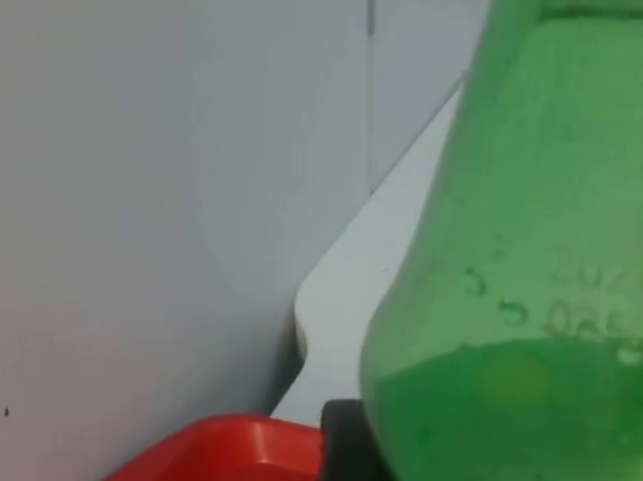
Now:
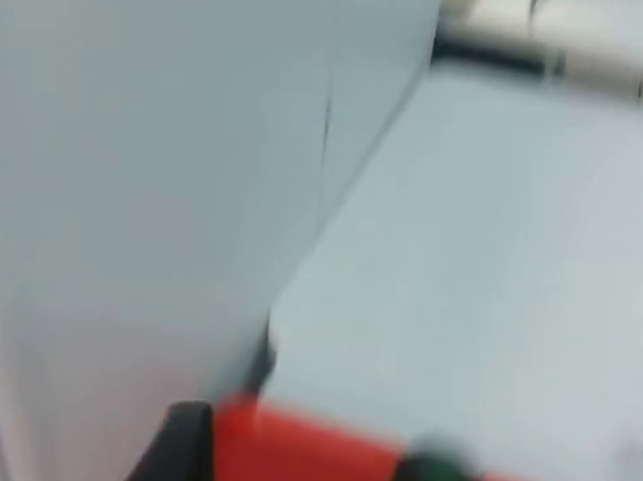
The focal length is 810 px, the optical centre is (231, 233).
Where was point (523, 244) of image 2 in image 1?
out of view
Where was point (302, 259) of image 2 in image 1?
[348, 212]
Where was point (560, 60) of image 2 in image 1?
out of view
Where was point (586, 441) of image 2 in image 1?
out of view
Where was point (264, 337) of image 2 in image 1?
[290, 329]
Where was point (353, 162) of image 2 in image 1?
[419, 82]
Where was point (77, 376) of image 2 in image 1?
out of view
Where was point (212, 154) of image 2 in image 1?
out of view
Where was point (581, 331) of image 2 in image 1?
out of view
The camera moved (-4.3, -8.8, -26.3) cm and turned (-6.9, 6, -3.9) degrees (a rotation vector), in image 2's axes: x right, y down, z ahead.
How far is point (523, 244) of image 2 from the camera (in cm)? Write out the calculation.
In image 1: out of view, so can't triangulate
Depth ≈ 75.4 cm
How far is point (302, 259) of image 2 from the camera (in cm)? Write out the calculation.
In image 1: (348, 212)
Lens distortion: small
Corrected for the turn = (348, 212) rotated by (6.9, -6, 3.9) degrees = (268, 119)
Shift in y = 119 − 259 = -140 px
Pixels from centre = 119 − 233 = -114 px
Depth = (focal length × move down − pixels from centre × move ahead) / shift = (810 × (-8.8) − (-114) × (-26.3)) / (-140) = (-7128 − 2998.2) / (-140) = -10126.2 / (-140) = 72.3 cm
